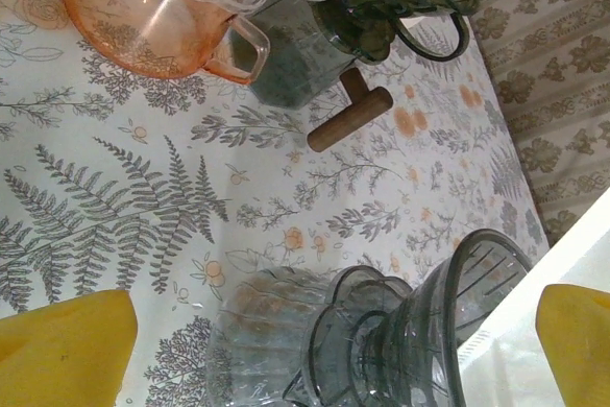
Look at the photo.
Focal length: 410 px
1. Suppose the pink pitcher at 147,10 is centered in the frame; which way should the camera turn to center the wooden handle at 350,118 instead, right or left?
Right.
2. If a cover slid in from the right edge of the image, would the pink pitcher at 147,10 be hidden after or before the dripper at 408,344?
After.
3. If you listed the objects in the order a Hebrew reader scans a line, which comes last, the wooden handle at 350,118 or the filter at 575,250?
The wooden handle.
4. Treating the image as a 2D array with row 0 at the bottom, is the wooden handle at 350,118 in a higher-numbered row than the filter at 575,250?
Yes.
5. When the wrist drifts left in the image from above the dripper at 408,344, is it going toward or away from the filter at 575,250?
Away from.
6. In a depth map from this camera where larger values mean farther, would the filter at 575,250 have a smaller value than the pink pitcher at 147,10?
Yes.
